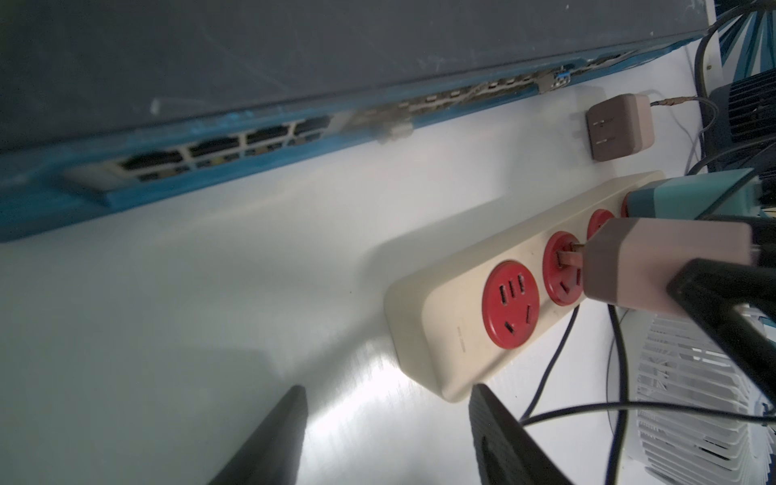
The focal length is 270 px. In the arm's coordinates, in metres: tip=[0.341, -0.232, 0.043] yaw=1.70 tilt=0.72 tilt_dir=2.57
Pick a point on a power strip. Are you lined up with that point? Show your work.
Power strip: pixel (467, 312)
Where the gripper would land, going straight down: (357, 368)
Offset right in the picture ~ 0.035 m
Offset up in the picture ~ 0.025 m
Picture right, in the arm's axes = (cos(yaw), sin(yaw)) = (cos(1.70), sin(1.70)) = (-0.129, 0.992)
Picture up, in the arm's axes = (-sin(yaw), cos(yaw)) = (-0.992, -0.129)
Move = offset right * picture right + offset up * picture up = 0.035 * (-0.129, 0.992) + 0.025 * (-0.992, -0.129) = (-0.029, 0.031) m
New position = tip + move = (0.341, -0.232) + (-0.029, 0.031) = (0.312, -0.201) m
Distance to move = sqrt((-0.029)**2 + 0.031**2) = 0.042 m
Lined up (within 0.02 m)? 0.042 >= 0.02, so no
